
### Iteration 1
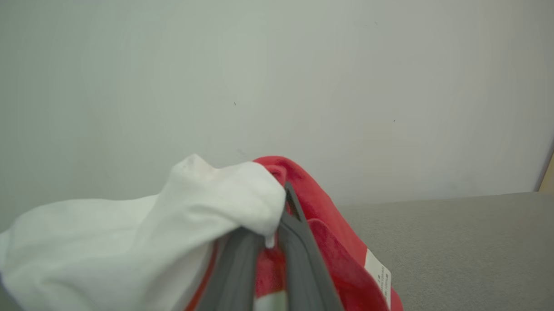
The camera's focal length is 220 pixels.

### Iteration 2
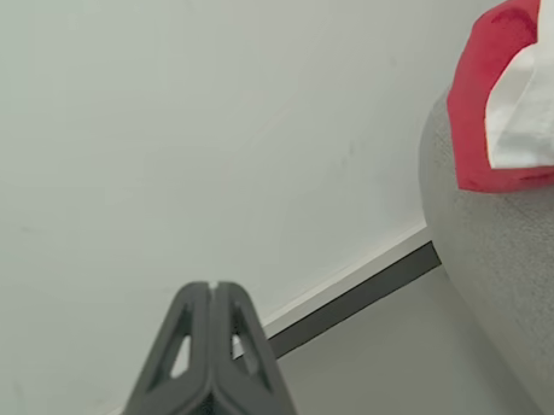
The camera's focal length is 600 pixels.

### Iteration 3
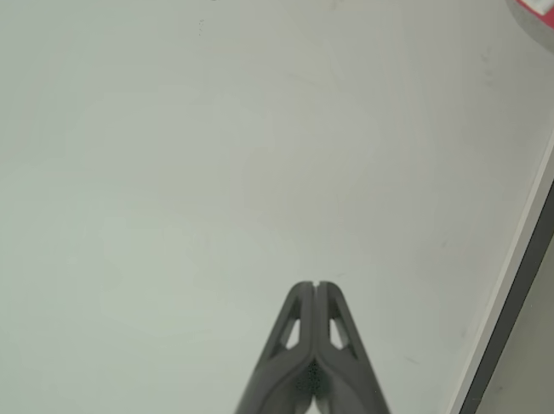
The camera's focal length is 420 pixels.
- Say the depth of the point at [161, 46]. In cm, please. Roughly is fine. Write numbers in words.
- Sixty-one centimetres.
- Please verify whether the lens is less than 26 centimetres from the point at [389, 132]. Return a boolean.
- False
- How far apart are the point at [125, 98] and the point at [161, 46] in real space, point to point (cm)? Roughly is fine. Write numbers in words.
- Nine centimetres.
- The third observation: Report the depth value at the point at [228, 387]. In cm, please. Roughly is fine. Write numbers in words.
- Eighty-six centimetres.
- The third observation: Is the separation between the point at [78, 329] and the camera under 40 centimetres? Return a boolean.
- False
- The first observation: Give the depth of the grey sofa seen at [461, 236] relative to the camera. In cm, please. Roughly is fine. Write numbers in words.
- Forty centimetres.
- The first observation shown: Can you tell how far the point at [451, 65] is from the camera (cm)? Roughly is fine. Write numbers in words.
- Seventy-four centimetres.
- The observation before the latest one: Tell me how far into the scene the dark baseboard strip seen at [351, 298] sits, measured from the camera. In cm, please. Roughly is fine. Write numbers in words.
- Eighty-two centimetres.
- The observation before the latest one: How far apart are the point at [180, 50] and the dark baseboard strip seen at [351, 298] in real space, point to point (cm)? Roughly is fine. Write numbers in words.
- Forty centimetres.
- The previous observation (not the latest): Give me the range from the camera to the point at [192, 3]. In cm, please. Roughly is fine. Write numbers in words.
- Sixty-two centimetres.
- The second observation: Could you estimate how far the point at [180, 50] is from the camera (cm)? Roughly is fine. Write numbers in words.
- Sixty-four centimetres.
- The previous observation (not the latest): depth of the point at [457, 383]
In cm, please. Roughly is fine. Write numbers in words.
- Sixty-six centimetres.
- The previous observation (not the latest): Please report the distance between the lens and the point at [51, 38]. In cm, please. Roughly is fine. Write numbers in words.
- Sixty-two centimetres.
